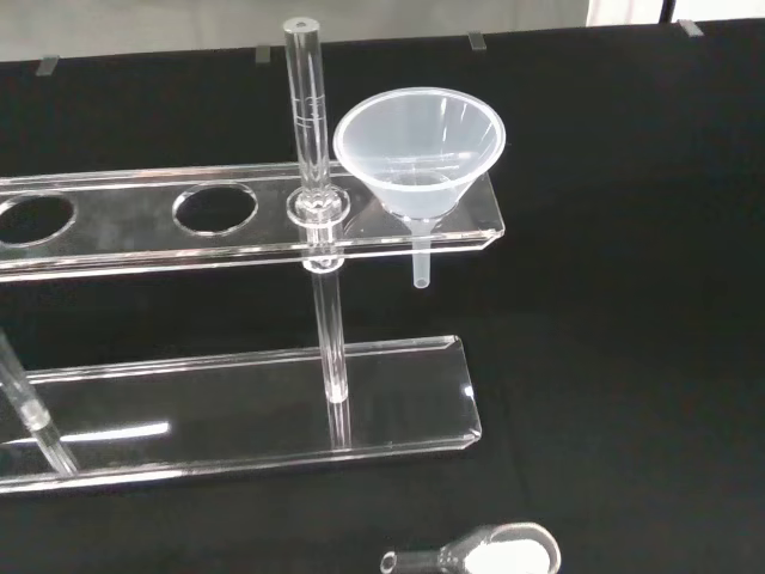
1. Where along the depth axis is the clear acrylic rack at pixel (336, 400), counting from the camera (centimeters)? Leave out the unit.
51.9
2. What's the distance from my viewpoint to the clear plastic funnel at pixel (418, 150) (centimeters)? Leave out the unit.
42.5
